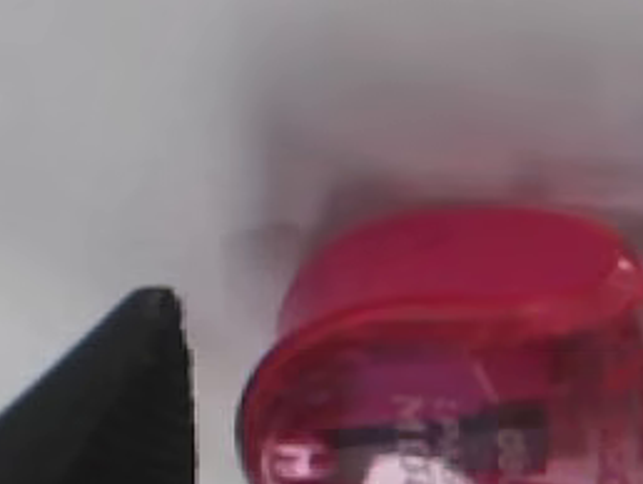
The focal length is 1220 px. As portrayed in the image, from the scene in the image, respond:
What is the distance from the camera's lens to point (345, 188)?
0.408 ft

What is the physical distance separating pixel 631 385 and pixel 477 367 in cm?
1.5

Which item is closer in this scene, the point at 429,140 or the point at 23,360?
the point at 429,140

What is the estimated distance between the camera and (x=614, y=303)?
11.1cm

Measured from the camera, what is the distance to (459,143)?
11.8 centimetres

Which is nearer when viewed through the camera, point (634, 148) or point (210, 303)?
point (634, 148)

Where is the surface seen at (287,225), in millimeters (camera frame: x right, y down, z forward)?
(-3, -2, 128)

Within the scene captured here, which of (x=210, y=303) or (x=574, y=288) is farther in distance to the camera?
(x=210, y=303)

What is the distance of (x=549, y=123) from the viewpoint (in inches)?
4.52

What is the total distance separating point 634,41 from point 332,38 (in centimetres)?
2.8

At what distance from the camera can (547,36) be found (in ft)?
0.361

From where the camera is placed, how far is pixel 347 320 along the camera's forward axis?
114mm

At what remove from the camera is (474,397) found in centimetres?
11.5

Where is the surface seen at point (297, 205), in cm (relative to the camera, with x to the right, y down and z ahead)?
(-0.2, -0.4, 12.7)

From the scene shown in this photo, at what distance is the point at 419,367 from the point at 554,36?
33mm

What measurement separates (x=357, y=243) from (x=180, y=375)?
21mm

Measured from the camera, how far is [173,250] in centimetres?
13.4
